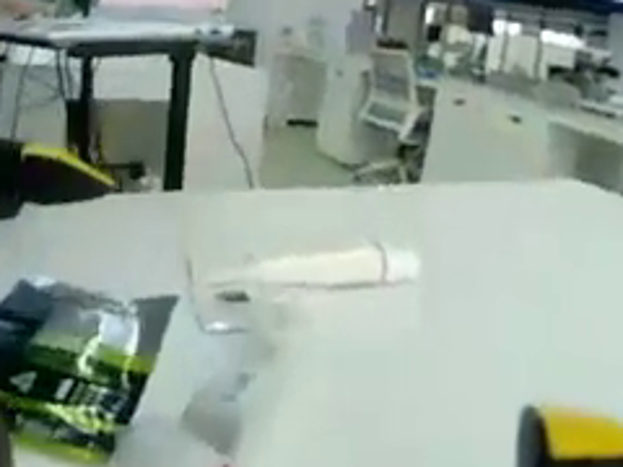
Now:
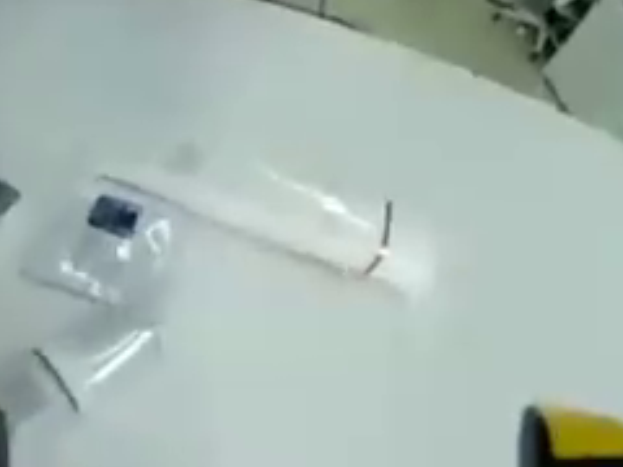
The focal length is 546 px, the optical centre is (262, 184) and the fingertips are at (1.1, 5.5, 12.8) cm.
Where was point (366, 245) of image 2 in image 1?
[377, 267]
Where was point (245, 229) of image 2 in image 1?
[306, 280]
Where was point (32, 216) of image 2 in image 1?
[190, 306]
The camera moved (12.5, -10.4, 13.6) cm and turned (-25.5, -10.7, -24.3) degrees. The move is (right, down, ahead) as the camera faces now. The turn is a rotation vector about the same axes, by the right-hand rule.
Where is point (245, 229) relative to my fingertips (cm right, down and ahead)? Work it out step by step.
Match in image 1: (306, 280)
Lens distortion: small
Without the rotation = (306, 280) rotated by (25.5, 10.7, 24.3) degrees = (418, 71)
Parallax in x = 418 - 245 = 173 px
Pixels from centre = 418 - 262 = 156 px
Depth = (focal length · move right - pixels from centre · move ahead) / parallax = (546 · 12.5 - 156 · 13.6) / 173 = (6825 - 2121.6) / 173 = 4703.4 / 173 = 27.2 cm
Right of the camera = (x - centre x) · depth / focal length = (245 - 262) · 27.2 / 546 = -0.8 cm
Down from the camera = (y - centre y) · depth / focal length = (229 - 184) · 27.2 / 546 = 2.2 cm
Offset = (right, down, depth) - fingertips = (-0.8, 2.2, 27.2) - (1.1, 5.5, 12.8) = (-1.9, -3.3, 14.4) cm
Between the fingers? no
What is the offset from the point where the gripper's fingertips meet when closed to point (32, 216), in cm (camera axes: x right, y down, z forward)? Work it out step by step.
Match in image 1: (190, 306)
Lens distortion: large, but it has little effect on this depth
Without the rotation = (190, 306) rotated by (25.5, 10.7, 24.3) degrees = (299, 47)
Parallax in x = 299 - 32 = 267 px
Pixels from centre = 299 - 262 = 37 px
Depth = (focal length · move right - pixels from centre · move ahead) / parallax = (546 · 12.5 - 37 · 13.6) / 267 = (6825 - 503.2) / 267 = 6321.8 / 267 = 23.7 cm
Right of the camera ≈ -10.7 cm
Down from the camera ≈ 1.5 cm
Offset = (right, down, depth) - fingertips = (-10.7, 1.5, 23.7) - (1.1, 5.5, 12.8) = (-11.8, -4.0, 10.9) cm
Between the fingers? no
